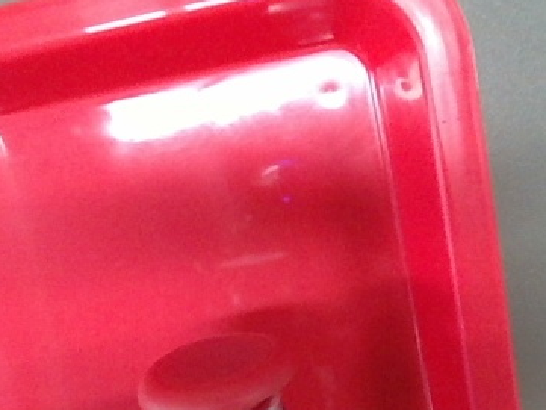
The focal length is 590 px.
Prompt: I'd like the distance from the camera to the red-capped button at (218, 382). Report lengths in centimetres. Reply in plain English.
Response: The red-capped button at (218, 382) has a depth from the camera of 14.7 centimeters.

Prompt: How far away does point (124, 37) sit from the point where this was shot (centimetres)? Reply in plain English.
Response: Relative to the camera, point (124, 37) sits at a depth of 17.2 centimeters.

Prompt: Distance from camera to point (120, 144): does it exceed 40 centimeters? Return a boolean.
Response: False

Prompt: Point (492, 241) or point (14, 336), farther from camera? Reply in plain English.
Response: Comparing how far point (492, 241) and point (14, 336) are from the camera, the farther is point (14, 336).

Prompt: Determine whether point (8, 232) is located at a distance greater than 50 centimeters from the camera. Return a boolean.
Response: False

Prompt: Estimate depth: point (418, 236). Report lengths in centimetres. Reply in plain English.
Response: Relative to the camera, point (418, 236) sits at a depth of 18.5 centimeters.

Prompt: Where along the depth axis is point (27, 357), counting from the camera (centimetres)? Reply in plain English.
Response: Point (27, 357) is at a depth of 20.4 centimeters.

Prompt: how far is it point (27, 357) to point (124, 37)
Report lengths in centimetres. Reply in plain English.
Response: The distance from point (27, 357) to point (124, 37) is 11.5 centimeters.

